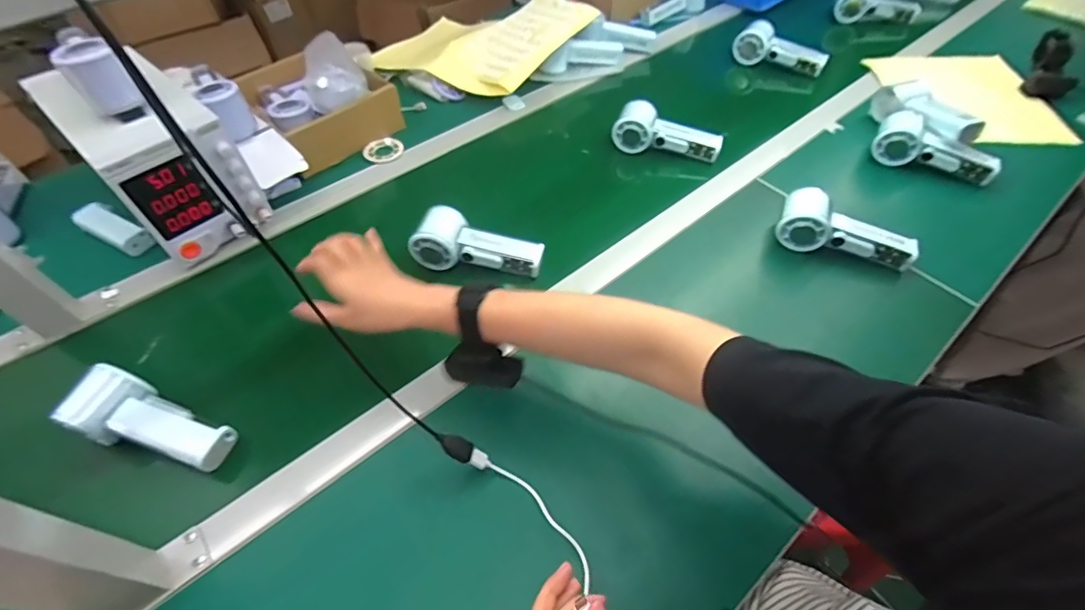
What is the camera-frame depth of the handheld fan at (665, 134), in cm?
71.0
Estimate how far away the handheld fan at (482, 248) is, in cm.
58.7
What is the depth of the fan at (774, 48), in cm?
85.3
